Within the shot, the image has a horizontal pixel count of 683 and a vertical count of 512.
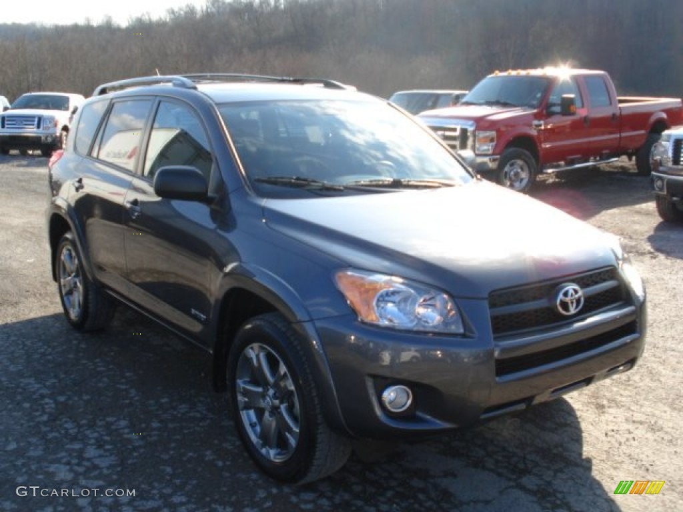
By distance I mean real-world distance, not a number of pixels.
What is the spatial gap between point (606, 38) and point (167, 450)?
202 ft

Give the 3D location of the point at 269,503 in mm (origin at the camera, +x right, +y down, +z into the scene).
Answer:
(-312, 1068, 3150)

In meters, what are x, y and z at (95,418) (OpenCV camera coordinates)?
(-1.34, 0.88, 3.98)

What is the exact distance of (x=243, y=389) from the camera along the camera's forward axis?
11.4 ft

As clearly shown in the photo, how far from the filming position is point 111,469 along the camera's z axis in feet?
11.3

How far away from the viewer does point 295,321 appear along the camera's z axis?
9.92 feet

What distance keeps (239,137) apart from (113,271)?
1.48 metres

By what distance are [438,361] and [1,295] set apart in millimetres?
4854

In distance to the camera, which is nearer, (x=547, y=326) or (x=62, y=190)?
(x=547, y=326)

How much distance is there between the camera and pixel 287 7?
77.7 meters

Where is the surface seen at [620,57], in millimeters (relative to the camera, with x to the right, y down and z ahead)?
(21933, -15592, 57406)

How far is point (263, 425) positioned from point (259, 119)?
5.58ft

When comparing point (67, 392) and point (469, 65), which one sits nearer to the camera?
point (67, 392)

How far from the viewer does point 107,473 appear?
3402 millimetres

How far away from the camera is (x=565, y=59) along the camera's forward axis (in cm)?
5806

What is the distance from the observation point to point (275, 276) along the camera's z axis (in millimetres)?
3168

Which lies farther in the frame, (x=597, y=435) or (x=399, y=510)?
(x=597, y=435)

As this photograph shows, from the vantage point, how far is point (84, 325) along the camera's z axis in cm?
530

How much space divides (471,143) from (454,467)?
8.02m

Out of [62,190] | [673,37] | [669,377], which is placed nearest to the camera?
[669,377]

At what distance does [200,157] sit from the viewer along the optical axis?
3.99 m

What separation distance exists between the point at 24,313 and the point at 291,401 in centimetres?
353

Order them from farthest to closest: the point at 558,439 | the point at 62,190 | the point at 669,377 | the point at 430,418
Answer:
the point at 62,190, the point at 669,377, the point at 558,439, the point at 430,418
